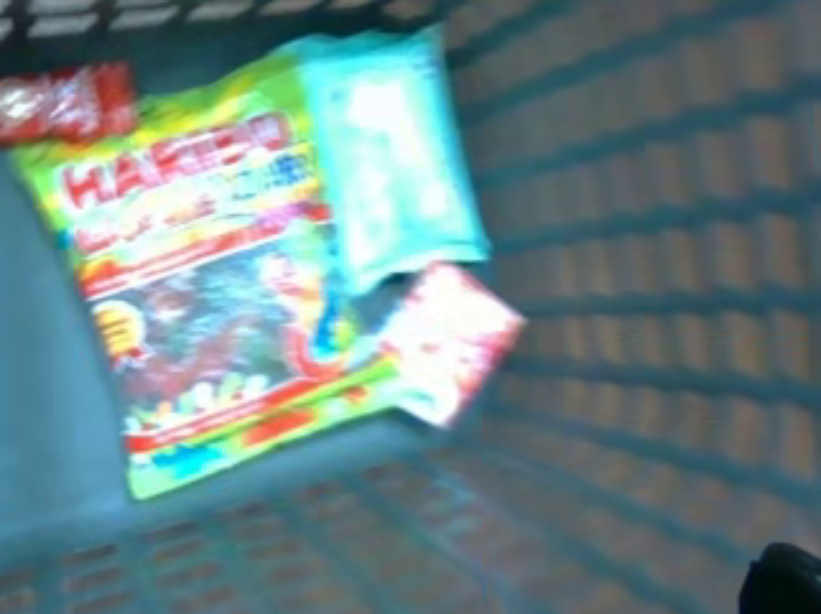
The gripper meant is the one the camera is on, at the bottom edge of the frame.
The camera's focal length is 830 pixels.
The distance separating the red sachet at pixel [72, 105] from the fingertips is 32.0 cm.
